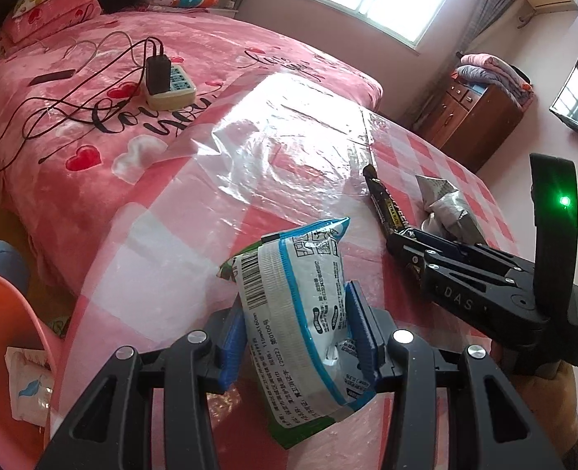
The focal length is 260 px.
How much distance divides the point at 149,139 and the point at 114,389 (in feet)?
1.17

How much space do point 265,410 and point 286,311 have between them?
0.190ft

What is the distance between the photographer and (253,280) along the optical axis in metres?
0.10

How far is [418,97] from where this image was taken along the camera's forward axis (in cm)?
202.2

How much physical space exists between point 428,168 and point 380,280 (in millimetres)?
289

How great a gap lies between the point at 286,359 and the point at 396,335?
4.3 cm

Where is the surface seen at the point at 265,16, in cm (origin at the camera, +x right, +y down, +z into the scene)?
(-29.3, -232.7, 196.1)

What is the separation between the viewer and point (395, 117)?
7.432 feet

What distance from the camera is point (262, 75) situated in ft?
1.16

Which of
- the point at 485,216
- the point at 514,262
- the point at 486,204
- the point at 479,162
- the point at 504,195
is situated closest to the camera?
the point at 514,262

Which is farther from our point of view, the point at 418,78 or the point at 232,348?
the point at 418,78

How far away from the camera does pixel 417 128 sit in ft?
6.61

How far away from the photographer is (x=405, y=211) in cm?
25.7

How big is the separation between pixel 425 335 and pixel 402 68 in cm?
262.9

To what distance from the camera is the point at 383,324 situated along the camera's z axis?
8.8 centimetres

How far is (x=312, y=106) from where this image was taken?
0.34m

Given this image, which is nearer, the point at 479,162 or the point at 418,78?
the point at 479,162

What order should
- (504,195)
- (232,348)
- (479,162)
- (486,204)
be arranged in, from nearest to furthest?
(232,348), (486,204), (504,195), (479,162)

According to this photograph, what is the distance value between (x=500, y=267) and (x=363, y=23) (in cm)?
266.8

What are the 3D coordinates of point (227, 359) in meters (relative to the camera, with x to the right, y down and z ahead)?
(-0.020, 0.041, 0.074)

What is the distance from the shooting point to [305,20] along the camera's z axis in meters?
1.90

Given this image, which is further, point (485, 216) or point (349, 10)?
point (349, 10)

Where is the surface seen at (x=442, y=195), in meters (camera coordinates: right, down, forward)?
(0.180, -0.045, 0.257)
